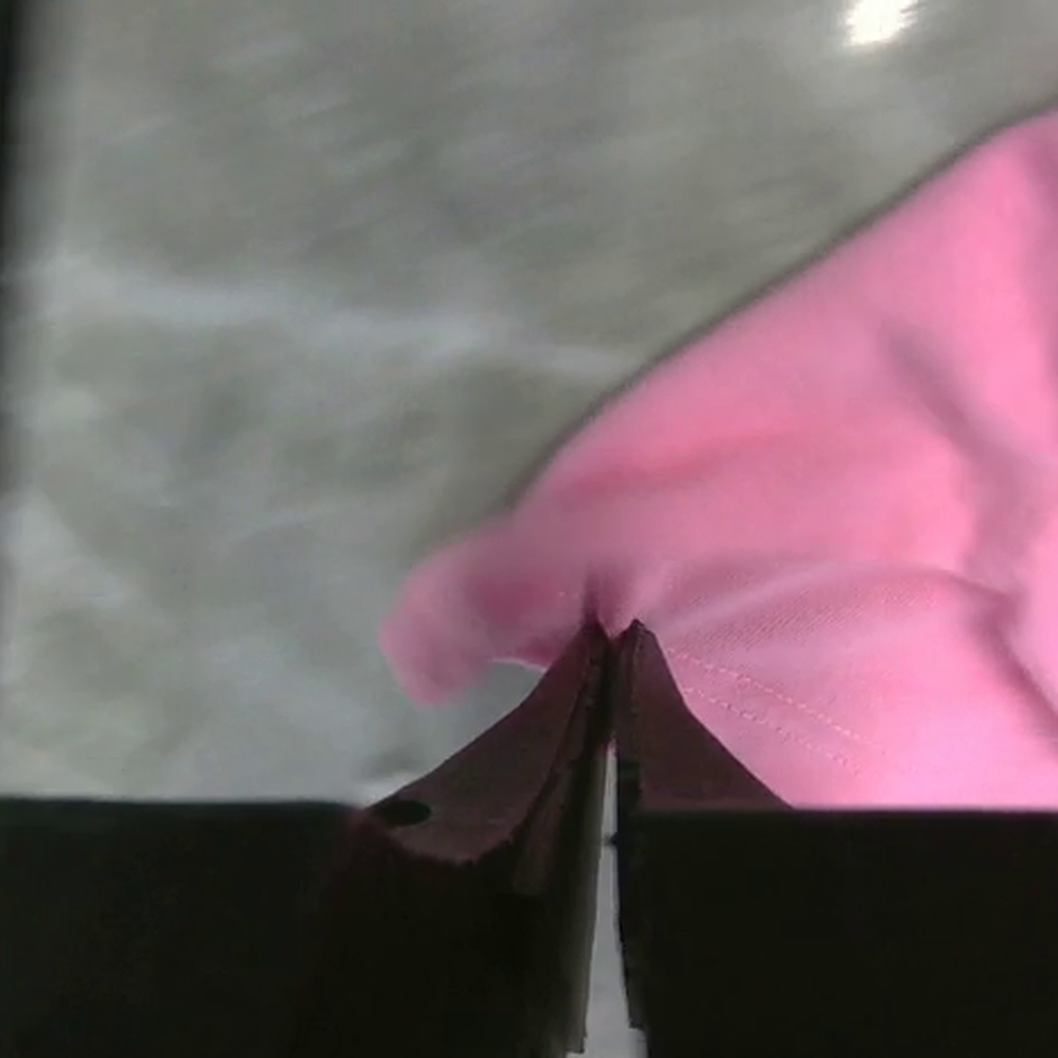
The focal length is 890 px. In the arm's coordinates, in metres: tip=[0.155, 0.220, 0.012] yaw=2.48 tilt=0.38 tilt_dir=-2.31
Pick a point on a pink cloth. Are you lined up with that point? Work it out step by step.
Pink cloth: at (977, 525)
Where the gripper would land: (614, 646)
Error right in the picture ~ 0.057 m
Error up in the picture ~ 0.023 m
Picture right, in the arm's axes = (cos(yaw), sin(yaw)) = (cos(2.48), sin(2.48)) = (-0.789, 0.614)
Picture up, in the arm's axes = (-sin(yaw), cos(yaw)) = (-0.614, -0.789)
Move = error right * picture right + error up * picture up = 0.057 * (-0.789, 0.614) + 0.023 * (-0.614, -0.789) = (-0.059, 0.017) m
New position = tip + move = (0.155, 0.220) + (-0.059, 0.017) = (0.096, 0.237) m
Distance to move = sqrt((-0.059)**2 + 0.017**2) = 0.061 m
Lined up (within 0.02 m)? 0.061 >= 0.02, so no
